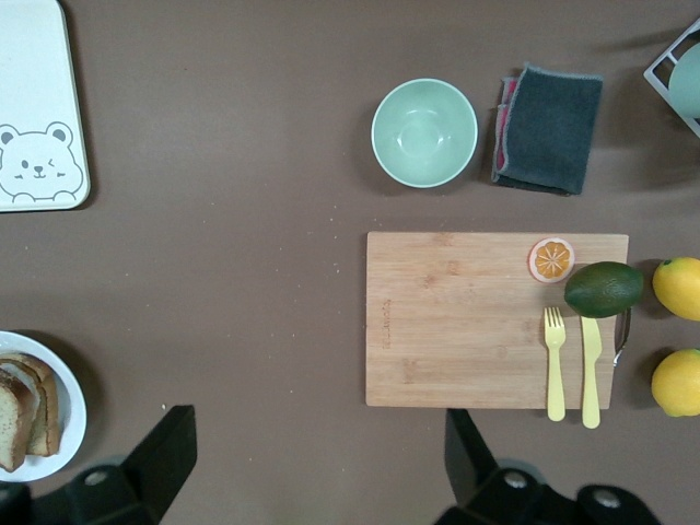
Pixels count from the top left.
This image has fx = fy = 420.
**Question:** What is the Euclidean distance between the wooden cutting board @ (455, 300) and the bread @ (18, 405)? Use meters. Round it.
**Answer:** approx. 0.57 metres

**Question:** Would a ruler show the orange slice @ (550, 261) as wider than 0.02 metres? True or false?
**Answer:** true

